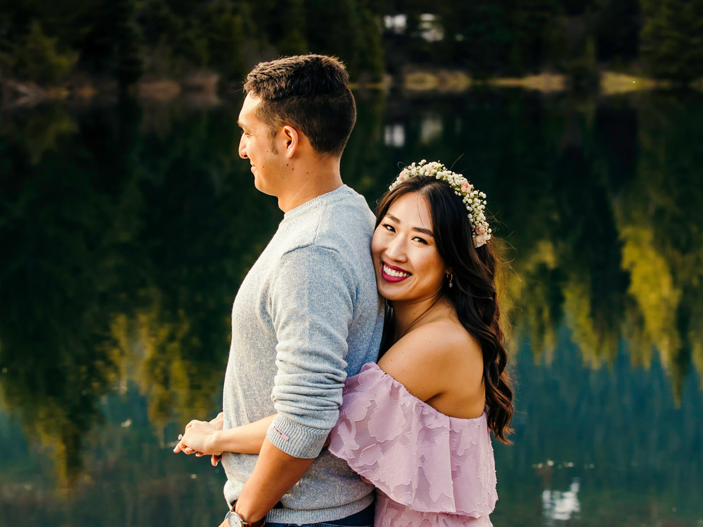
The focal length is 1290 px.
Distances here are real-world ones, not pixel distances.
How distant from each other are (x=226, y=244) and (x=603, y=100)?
38.2m

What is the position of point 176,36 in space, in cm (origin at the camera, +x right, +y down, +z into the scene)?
(-724, -942, 5397)

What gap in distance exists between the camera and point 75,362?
8.71 meters

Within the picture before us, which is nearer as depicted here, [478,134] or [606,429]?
[606,429]

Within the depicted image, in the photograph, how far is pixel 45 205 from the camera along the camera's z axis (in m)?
16.5

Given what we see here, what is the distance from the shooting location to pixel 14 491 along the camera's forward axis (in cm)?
611

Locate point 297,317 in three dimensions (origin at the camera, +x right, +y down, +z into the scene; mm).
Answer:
(-114, 114, 2745)

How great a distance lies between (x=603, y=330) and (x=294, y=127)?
7350mm

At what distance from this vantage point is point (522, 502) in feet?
19.9

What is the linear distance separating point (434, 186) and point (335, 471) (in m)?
0.71

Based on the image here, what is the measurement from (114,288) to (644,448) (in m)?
5.77

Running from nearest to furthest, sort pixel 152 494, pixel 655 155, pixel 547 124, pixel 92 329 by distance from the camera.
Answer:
pixel 152 494 → pixel 92 329 → pixel 655 155 → pixel 547 124

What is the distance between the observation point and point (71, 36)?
48600mm

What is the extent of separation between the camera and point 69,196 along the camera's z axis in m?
17.4

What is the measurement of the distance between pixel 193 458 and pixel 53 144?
19.5m

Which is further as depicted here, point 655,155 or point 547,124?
point 547,124

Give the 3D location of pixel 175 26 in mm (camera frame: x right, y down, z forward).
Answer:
(-7340, -9862, 54206)

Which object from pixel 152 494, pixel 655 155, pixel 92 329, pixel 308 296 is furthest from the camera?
pixel 655 155

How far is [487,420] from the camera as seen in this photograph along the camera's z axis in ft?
10.9

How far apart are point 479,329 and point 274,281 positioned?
558 mm

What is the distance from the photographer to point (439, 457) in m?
3.01

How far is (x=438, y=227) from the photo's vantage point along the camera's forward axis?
306 centimetres

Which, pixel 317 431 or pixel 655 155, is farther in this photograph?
pixel 655 155
